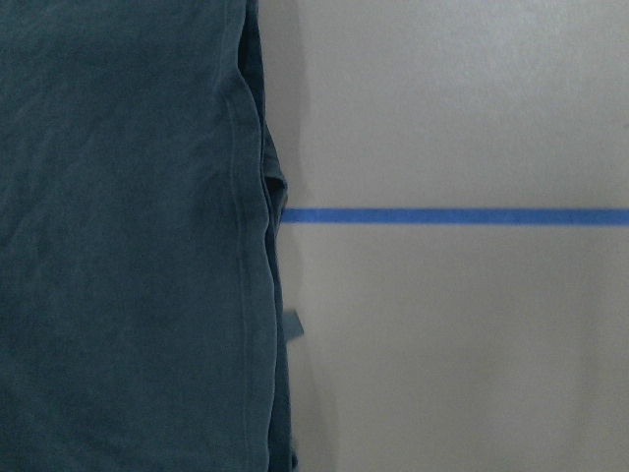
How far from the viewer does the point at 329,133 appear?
0.29 meters

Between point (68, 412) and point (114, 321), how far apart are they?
74 millimetres

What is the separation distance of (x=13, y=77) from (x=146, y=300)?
207mm

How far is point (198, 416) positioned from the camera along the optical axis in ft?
0.96

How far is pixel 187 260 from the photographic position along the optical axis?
30.2 cm

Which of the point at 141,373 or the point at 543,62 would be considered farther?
the point at 141,373

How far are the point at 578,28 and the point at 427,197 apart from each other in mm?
130

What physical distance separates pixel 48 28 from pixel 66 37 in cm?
2.0

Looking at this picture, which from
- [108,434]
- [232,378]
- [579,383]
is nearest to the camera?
[579,383]

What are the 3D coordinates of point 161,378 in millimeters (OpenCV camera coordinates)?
(-103, 96, 304)

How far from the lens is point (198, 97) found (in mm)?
309

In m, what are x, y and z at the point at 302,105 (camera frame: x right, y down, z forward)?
(-0.009, -0.084, 0.297)

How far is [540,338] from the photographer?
0.26 meters

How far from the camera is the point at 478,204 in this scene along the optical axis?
0.885ft

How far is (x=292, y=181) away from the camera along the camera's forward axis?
29.7 cm

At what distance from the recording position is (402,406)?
0.27m

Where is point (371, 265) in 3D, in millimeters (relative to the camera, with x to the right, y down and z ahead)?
(35, 20, 283)

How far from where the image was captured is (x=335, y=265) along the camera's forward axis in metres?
0.29

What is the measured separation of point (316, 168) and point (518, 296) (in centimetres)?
14.3

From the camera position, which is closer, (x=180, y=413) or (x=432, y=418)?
(x=432, y=418)

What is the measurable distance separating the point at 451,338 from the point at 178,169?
0.21m

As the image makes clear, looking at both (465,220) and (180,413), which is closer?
(465,220)

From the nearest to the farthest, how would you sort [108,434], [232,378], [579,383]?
[579,383] → [232,378] → [108,434]
